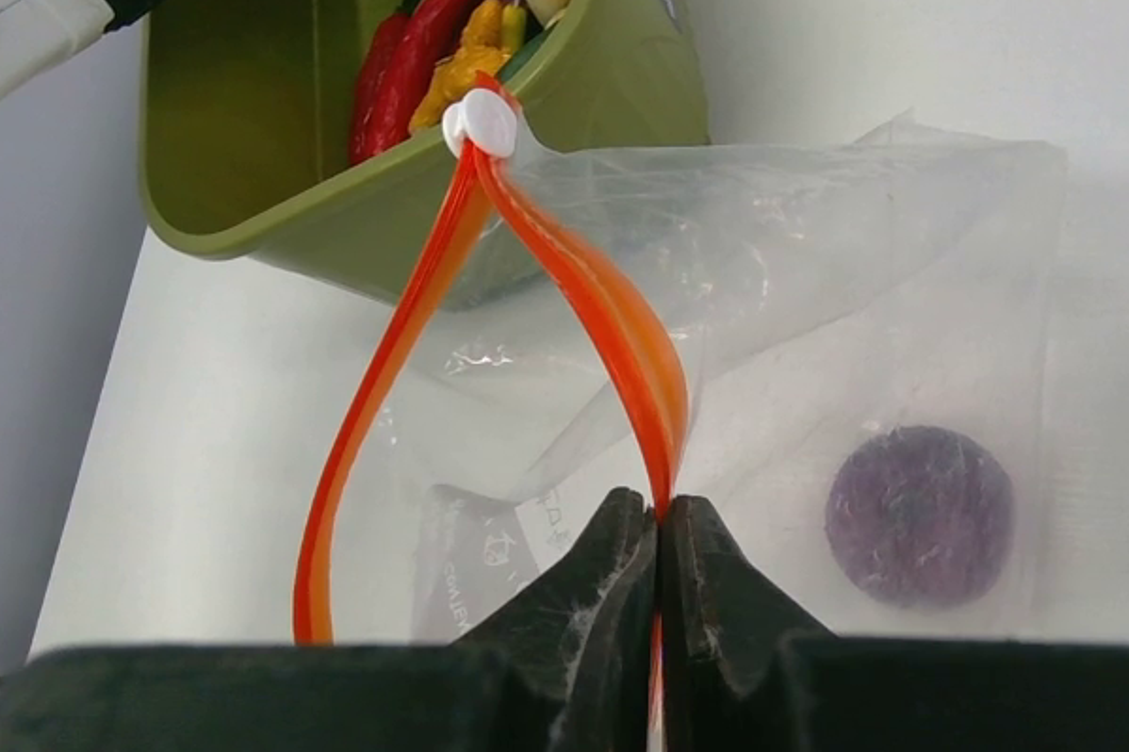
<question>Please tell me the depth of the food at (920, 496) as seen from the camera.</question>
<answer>around 37.1 cm</answer>
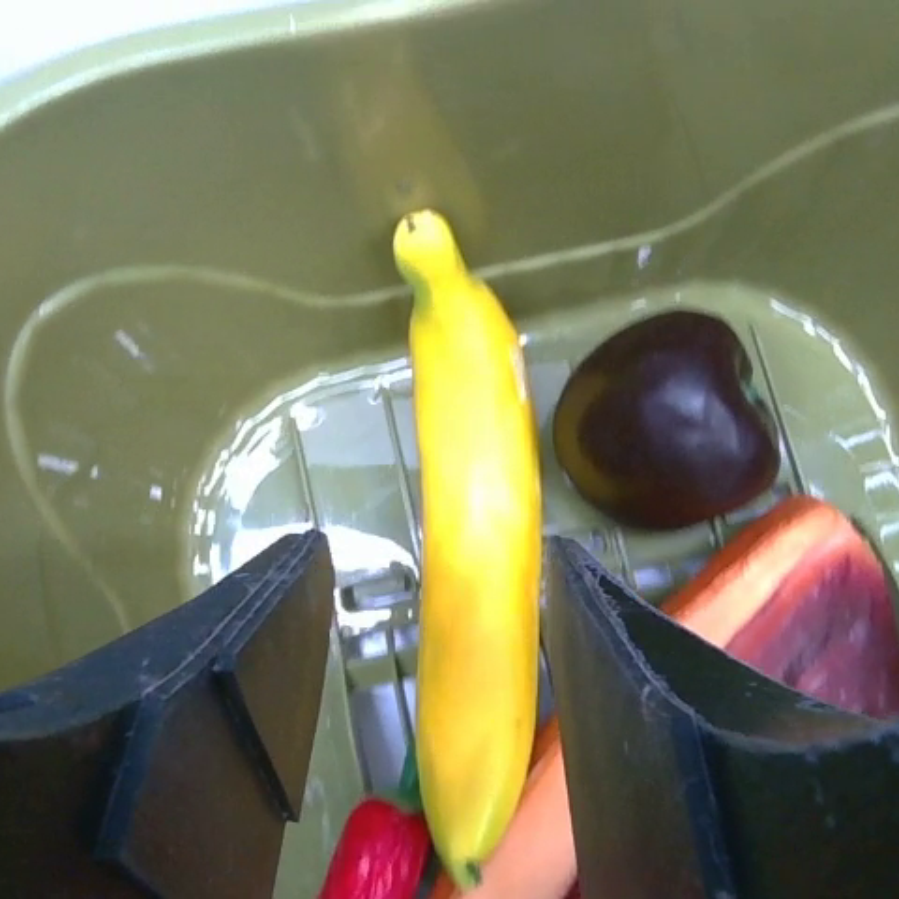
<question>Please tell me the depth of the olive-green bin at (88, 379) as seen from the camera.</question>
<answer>around 19.4 cm</answer>
